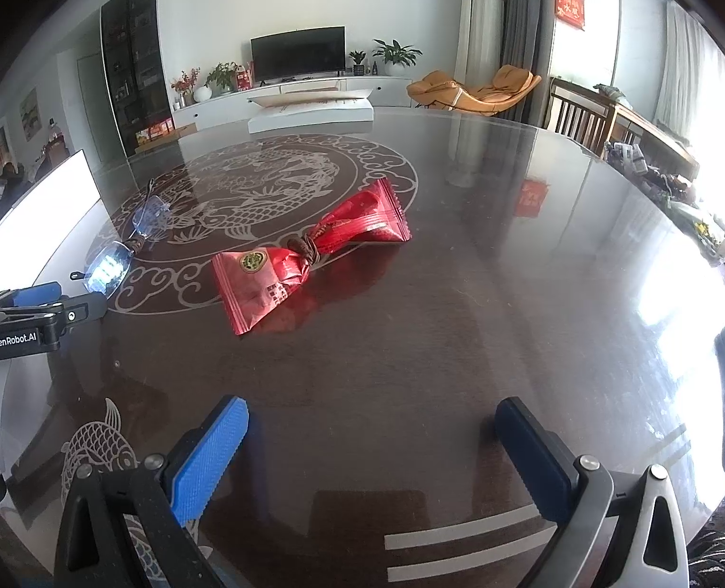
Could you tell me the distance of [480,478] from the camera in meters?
0.092

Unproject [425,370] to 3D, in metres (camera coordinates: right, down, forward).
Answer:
(0.029, 0.035, 0.128)

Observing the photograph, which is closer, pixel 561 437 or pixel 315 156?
pixel 561 437

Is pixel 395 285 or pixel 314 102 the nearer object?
pixel 395 285

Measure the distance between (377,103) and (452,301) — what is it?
2.957m

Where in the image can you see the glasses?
(122, 245)

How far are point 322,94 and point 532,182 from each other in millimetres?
408

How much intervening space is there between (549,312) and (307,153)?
0.304 metres

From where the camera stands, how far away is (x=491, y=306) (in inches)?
6.03

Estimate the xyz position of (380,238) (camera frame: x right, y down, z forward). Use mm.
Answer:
(11, -35, 181)

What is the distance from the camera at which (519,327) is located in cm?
14.3

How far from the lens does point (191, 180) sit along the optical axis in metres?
0.299

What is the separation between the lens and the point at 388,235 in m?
0.179

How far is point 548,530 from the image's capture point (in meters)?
0.071

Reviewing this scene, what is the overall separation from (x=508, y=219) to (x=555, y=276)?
6.9cm

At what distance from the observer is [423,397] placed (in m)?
0.119

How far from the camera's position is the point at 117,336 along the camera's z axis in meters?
0.142

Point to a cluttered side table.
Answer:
(651, 155)

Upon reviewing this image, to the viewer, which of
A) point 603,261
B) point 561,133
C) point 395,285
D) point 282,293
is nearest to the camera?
point 282,293
